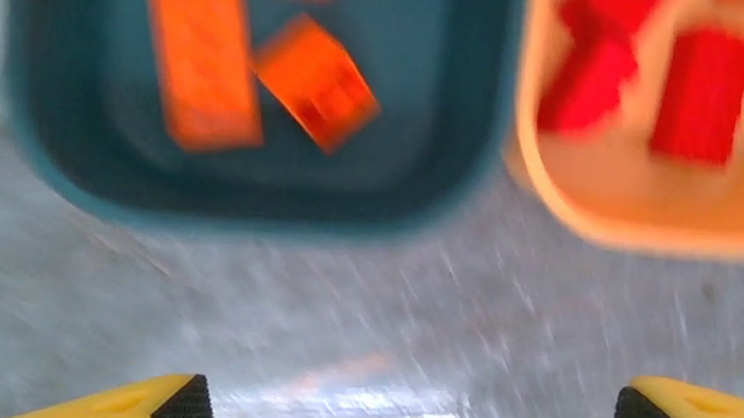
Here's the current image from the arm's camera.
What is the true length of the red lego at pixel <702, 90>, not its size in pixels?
Roughly 6.1 cm.

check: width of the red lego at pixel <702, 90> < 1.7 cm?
No.

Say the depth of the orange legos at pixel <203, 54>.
Roughly 22.5 cm.

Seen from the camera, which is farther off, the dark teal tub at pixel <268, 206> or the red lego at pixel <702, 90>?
The red lego.

